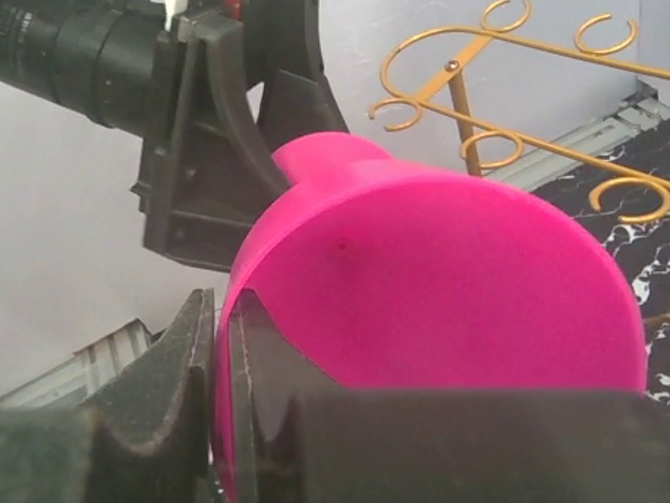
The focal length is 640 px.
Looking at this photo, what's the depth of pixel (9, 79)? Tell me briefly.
0.272 m.

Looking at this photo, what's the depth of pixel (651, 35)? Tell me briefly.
0.855 m.

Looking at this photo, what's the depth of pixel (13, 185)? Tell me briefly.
0.618 m.

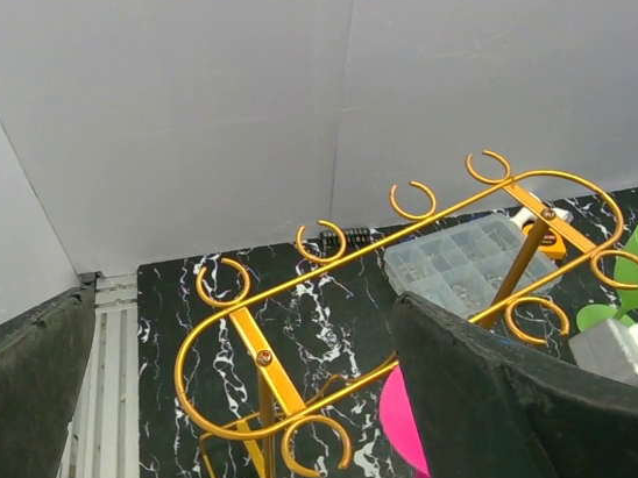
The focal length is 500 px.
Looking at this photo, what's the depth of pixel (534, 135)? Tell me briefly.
0.779 m.

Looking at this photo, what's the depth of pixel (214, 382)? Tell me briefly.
0.630 m.

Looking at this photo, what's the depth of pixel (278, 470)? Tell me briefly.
0.563 m.

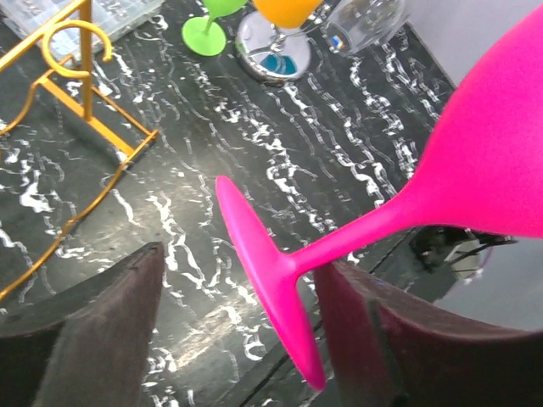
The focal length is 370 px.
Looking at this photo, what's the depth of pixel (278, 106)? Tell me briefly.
0.645 m.

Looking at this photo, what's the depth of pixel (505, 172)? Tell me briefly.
0.101 m.

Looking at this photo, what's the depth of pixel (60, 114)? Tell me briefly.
0.484 m.

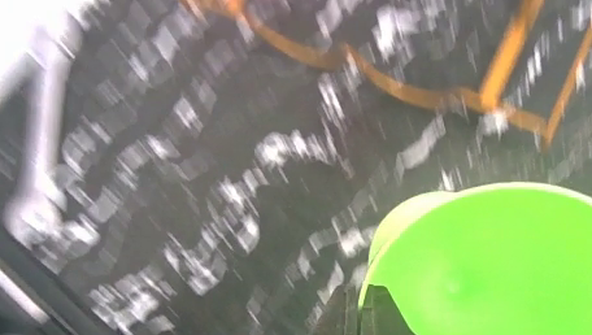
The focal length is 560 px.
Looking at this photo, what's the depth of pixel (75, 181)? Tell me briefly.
0.537 m.

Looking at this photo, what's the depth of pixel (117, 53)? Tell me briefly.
0.564 m.

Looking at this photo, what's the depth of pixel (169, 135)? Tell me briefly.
0.530 m.

